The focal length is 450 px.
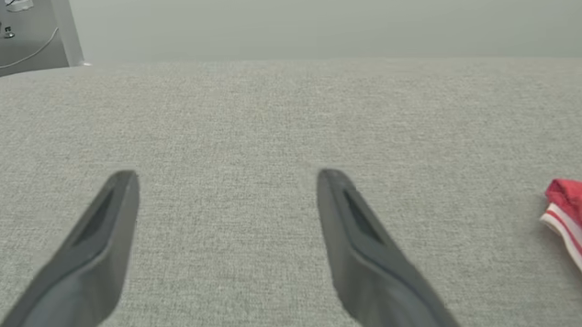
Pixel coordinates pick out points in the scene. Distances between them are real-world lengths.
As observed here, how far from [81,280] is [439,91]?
34.7cm

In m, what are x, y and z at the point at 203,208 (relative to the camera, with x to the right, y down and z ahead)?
(-0.051, 0.026, 0.256)

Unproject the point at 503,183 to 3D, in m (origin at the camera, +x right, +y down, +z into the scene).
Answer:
(0.121, 0.011, 0.281)

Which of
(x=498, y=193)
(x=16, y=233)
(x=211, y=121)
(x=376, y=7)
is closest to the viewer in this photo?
(x=16, y=233)

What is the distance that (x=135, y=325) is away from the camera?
198 mm

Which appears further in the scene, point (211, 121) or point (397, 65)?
point (397, 65)

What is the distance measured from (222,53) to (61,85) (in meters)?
0.326

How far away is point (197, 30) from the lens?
2.160 ft

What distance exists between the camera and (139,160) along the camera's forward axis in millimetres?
289

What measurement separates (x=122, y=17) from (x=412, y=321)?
678mm

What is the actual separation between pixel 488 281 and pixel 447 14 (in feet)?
1.704

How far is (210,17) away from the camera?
64.6 centimetres

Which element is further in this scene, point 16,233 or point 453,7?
point 453,7

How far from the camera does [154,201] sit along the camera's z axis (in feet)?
0.848

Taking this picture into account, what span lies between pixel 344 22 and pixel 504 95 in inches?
13.32

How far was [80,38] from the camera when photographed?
66.4cm

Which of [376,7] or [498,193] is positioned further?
[376,7]

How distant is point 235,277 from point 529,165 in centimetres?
19.2

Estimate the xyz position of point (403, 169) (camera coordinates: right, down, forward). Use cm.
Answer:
(6.7, 0.4, 28.7)

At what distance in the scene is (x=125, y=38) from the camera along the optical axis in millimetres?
665

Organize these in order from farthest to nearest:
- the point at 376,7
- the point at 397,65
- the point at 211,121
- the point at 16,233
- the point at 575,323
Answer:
the point at 376,7
the point at 397,65
the point at 211,121
the point at 16,233
the point at 575,323

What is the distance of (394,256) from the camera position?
8.3 cm

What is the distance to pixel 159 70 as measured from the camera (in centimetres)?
41.9
